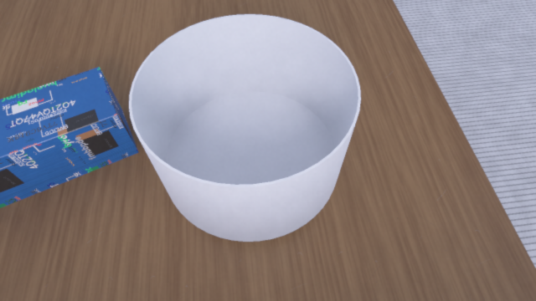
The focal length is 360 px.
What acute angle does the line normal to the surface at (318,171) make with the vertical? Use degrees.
90

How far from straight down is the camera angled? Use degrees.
33

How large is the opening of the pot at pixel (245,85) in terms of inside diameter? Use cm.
24

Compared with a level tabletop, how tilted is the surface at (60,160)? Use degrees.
90

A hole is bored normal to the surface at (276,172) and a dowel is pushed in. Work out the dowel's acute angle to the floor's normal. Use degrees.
0

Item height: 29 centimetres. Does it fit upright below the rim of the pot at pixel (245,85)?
No

